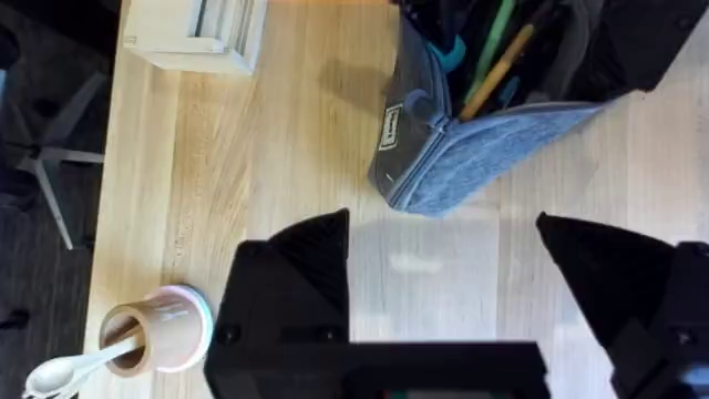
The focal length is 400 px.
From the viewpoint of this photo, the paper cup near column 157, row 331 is 13.3 inches away.
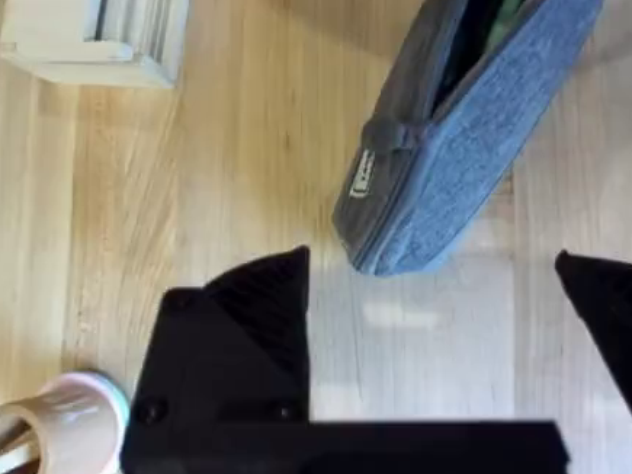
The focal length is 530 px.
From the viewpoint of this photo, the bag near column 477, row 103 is 10.0 inches away.
